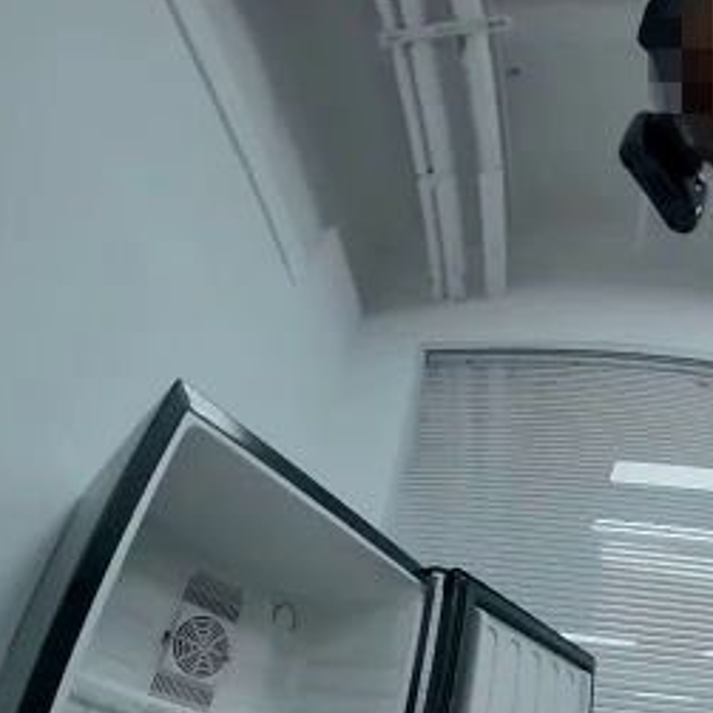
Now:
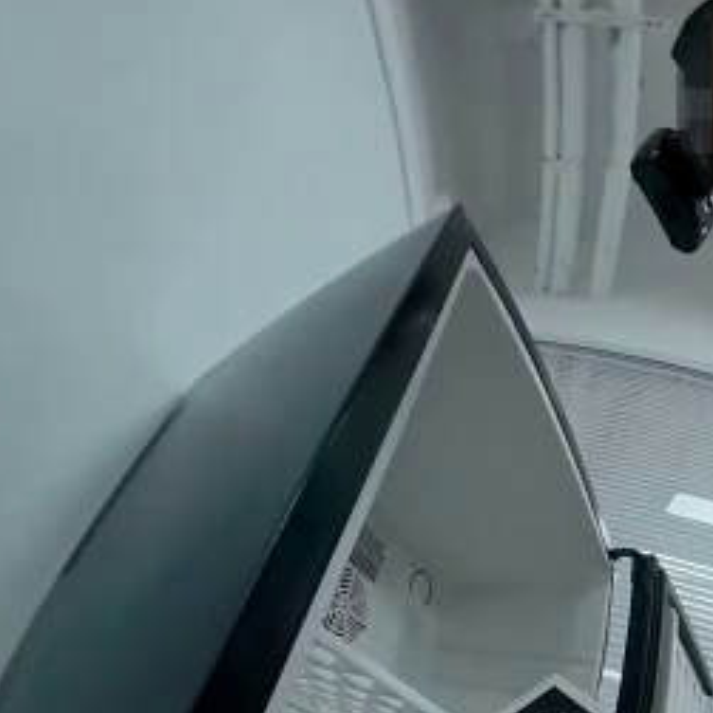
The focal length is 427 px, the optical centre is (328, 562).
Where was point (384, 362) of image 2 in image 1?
[95, 543]
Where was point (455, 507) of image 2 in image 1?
[278, 559]
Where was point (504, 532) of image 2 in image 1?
[323, 571]
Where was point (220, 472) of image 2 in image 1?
[47, 603]
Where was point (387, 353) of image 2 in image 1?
[98, 537]
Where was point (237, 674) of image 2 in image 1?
[27, 709]
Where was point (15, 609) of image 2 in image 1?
out of view
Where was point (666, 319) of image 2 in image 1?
[563, 305]
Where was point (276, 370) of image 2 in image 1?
[81, 526]
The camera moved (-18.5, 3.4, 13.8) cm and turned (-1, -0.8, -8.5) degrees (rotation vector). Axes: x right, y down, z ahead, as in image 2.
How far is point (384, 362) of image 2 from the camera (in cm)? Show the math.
Same point in image 1: (95, 543)
Lens distortion: too large to triangulate
Estimated depth ≈ 15.7 cm
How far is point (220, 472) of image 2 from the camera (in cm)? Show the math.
Same point in image 1: (47, 603)
Lens distortion: too large to triangulate
Estimated depth ≈ 18.7 cm
